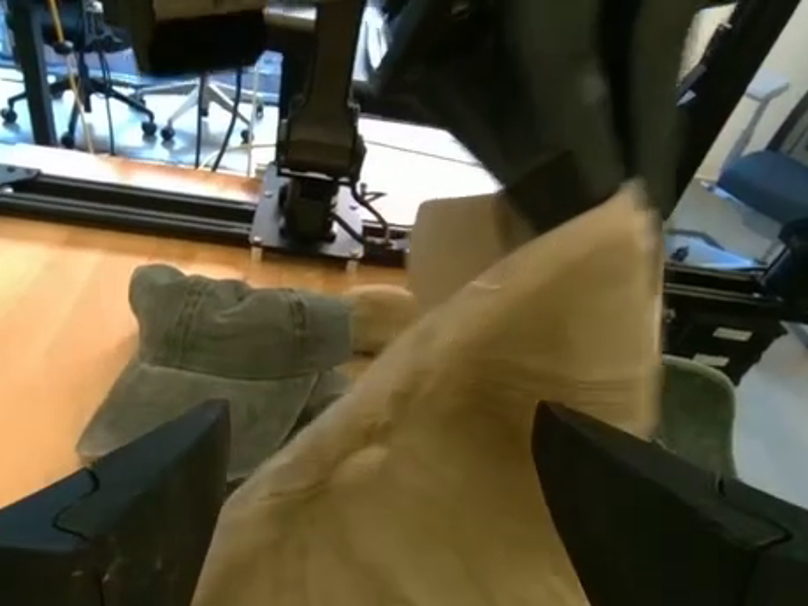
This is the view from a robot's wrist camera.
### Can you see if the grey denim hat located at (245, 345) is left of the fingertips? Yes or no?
yes

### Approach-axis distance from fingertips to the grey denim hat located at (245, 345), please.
0.279 meters

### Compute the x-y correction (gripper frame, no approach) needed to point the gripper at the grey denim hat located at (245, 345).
0.072 meters left, then 0.099 meters down

